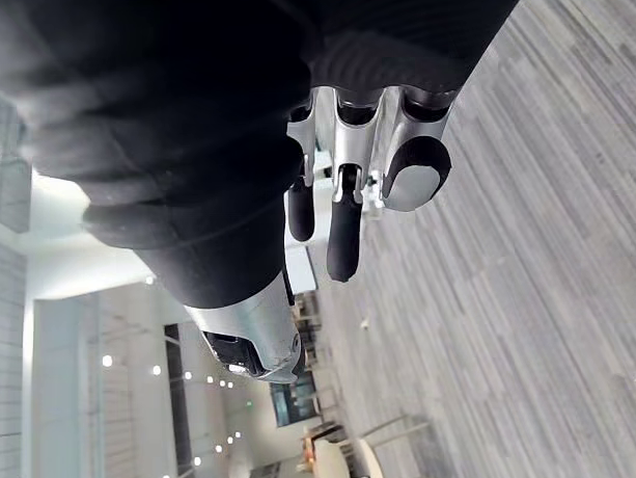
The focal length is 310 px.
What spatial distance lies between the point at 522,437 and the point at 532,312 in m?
0.575

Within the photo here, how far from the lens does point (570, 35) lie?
0.737 m

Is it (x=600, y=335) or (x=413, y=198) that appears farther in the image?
(x=600, y=335)

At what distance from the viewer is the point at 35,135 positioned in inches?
1.69

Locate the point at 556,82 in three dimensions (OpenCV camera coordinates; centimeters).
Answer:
(58.1, -38.0, 79.4)

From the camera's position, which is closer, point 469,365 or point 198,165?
point 198,165

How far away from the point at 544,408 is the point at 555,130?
89.6 centimetres

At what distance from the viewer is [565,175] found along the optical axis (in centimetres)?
82.1

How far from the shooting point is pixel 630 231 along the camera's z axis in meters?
0.704

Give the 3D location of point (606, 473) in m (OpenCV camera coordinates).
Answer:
(0.818, 0.663, 0.859)

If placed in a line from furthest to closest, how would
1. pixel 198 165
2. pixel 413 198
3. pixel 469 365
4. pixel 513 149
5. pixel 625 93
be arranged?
1. pixel 469 365
2. pixel 513 149
3. pixel 625 93
4. pixel 413 198
5. pixel 198 165

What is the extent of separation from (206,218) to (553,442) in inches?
57.57

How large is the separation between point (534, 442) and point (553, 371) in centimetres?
37.3

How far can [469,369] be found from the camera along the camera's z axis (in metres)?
1.475

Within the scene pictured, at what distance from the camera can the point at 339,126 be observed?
0.393 feet

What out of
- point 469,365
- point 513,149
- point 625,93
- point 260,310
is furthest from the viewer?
point 469,365

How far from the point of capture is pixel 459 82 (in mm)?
75

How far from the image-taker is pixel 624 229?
71.7 cm

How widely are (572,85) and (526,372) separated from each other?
35.88 inches

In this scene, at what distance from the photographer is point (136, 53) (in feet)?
0.121

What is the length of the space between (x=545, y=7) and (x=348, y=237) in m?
0.995

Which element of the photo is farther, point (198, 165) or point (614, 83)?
point (614, 83)

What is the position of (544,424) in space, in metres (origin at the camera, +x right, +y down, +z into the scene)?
(0.780, 0.640, 1.075)
